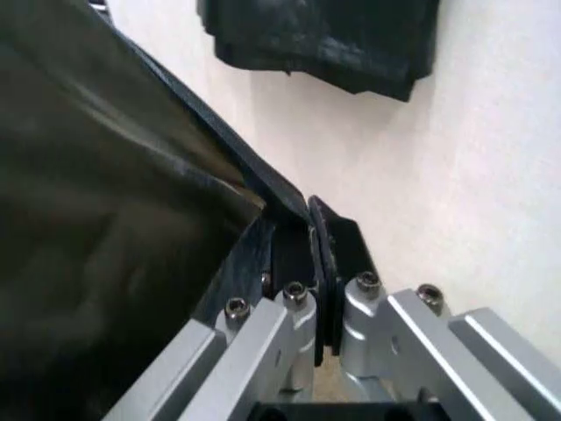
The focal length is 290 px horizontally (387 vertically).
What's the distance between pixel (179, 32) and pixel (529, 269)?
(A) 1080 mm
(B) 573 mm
(B) 573 mm
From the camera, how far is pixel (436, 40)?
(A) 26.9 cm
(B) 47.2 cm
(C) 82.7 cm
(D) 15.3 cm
(A) 26.9 cm
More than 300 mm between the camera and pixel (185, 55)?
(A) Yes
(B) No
(A) Yes
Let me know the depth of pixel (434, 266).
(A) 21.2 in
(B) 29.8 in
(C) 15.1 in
(C) 15.1 in
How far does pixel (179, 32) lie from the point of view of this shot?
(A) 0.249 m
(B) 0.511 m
(B) 0.511 m
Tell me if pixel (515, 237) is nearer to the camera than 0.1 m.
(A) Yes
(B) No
(B) No
